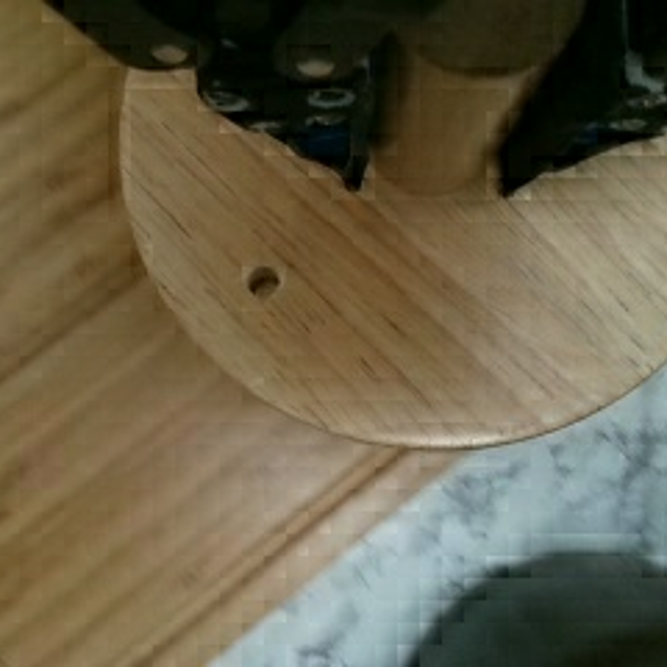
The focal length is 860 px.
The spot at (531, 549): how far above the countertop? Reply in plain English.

It's 0 mm up.

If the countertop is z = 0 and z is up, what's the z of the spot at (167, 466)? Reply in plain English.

Its height is 21 mm.

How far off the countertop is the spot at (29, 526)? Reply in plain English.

Its height is 20 mm.

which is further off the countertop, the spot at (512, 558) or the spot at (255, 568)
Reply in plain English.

It's the spot at (255, 568).

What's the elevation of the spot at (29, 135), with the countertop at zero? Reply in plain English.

Its height is 20 mm.

